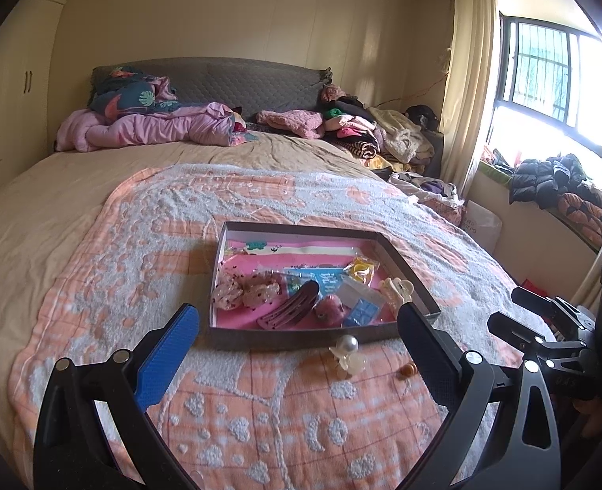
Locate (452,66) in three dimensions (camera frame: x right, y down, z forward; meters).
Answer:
(1.277, -1.470, 1.315)

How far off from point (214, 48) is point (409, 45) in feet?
6.665

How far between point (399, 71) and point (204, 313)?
286.4 cm

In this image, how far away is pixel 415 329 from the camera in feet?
0.301

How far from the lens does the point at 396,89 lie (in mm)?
2112

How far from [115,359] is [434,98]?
2.438 metres

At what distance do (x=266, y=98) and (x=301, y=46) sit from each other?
0.684m

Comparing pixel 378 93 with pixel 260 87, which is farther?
pixel 378 93

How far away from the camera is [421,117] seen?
5.798 ft

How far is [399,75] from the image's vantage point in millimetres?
2016

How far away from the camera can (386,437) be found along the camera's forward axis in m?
0.177

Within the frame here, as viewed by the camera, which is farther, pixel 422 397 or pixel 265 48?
pixel 265 48

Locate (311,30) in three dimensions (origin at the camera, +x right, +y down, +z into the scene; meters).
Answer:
(0.114, -1.977, 1.601)

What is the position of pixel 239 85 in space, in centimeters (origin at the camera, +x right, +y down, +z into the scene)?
(-49.3, -127.7, 161.3)

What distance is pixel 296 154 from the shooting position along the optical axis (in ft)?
3.705

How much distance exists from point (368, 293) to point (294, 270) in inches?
4.66

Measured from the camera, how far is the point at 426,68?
1.651 m

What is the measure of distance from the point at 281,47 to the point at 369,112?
3.283 feet

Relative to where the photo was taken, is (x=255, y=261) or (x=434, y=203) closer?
(x=255, y=261)

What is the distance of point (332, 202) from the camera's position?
0.670 meters

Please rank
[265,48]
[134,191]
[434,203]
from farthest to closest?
[265,48], [434,203], [134,191]

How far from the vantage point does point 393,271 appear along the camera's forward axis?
41.3 centimetres

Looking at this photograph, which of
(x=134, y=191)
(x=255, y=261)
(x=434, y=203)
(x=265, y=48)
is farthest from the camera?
(x=265, y=48)
